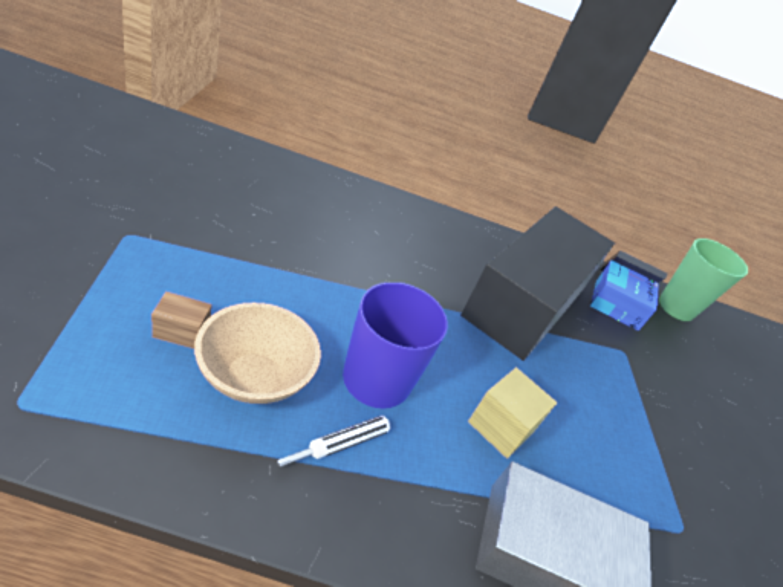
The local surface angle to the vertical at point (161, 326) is 0 degrees.
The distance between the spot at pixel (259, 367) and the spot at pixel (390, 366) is 5.1 inches.
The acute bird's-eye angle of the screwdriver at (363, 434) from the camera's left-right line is 31 degrees.
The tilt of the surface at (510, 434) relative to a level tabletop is 90 degrees.
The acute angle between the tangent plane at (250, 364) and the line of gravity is 90 degrees.
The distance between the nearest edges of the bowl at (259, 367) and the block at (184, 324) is 0.4 inches.
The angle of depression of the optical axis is 42 degrees.
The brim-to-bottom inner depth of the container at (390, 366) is 3.6 inches.
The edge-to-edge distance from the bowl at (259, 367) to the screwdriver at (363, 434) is 1.7 inches.
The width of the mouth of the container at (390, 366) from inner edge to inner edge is 3.1 inches.
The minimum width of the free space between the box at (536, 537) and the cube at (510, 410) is 1.4 inches.
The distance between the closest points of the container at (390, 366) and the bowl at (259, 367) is 1.1 inches.
